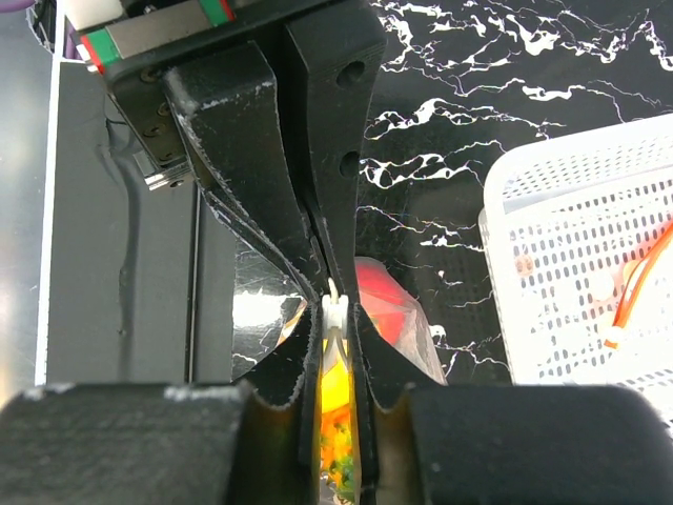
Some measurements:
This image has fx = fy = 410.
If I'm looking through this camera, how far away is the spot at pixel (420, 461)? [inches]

approx. 1.6 inches

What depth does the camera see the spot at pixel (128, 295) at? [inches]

approx. 14.5 inches

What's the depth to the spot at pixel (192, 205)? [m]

approx. 0.376 metres

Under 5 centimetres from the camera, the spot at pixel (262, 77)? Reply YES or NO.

NO

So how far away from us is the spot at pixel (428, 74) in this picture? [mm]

approx. 400 millimetres

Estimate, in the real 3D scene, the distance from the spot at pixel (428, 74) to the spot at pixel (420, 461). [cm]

approx. 41.9 centimetres

